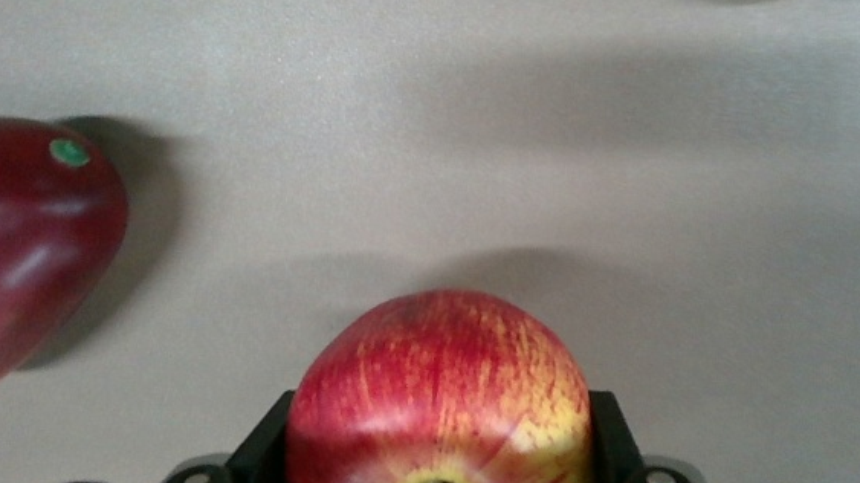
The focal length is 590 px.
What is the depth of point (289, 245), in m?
0.201
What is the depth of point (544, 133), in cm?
18.9
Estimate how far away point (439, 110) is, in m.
0.189
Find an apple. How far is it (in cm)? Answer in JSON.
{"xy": [440, 422], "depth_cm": 11.5}
